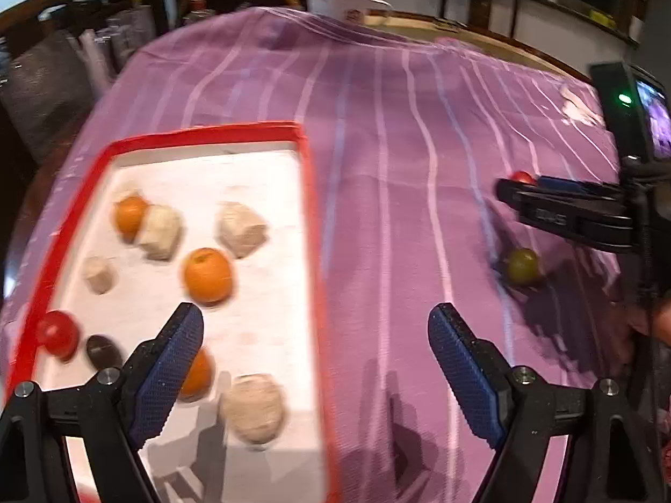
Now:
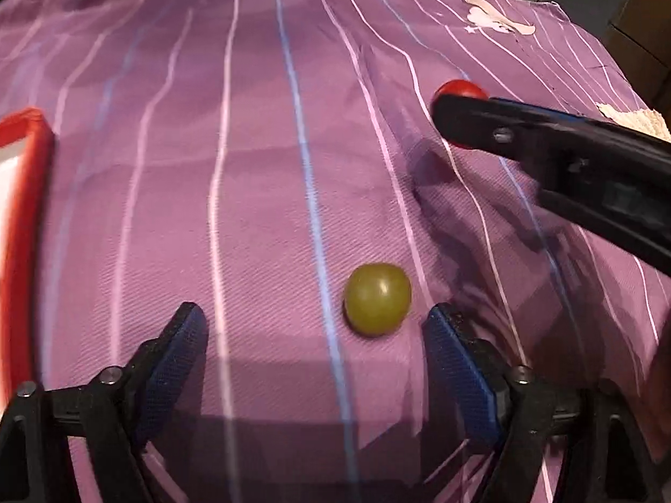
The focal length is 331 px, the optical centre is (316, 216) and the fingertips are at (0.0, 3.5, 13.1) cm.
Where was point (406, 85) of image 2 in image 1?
[530, 163]
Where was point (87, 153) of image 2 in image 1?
[335, 165]
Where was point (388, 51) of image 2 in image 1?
[519, 138]
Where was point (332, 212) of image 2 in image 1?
[496, 228]
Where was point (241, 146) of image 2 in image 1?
[442, 183]
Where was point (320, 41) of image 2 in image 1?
[476, 123]
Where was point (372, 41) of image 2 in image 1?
[508, 128]
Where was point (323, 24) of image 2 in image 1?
[474, 110]
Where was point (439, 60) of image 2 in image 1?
[548, 147]
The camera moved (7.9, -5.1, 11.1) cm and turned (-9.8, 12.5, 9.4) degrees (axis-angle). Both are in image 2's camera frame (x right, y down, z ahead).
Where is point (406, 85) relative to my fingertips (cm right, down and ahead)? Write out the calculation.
Match in image 1: (530, 163)
Lens distortion: too large to triangulate
Depth by eye: about 19.4 cm
Right of the camera: about 5.8 cm
Down from the camera: about -8.4 cm
From the fingertips = (right, down, depth) - fingertips = (5.8, -8.4, 19.4) - (0.0, 3.5, 13.1) = (5.8, -11.9, 6.3) cm
Between the fingers? no
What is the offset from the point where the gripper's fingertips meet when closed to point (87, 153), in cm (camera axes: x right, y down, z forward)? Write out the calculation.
Match in image 1: (335, 165)
Lens distortion: too large to triangulate
Depth by eye: about 15.7 cm
Right of the camera: about -13.4 cm
Down from the camera: about -3.7 cm
From the fingertips = (right, down, depth) - fingertips = (-13.4, -3.7, 15.7) - (0.0, 3.5, 13.1) = (-13.4, -7.2, 2.6) cm
Between the fingers? no
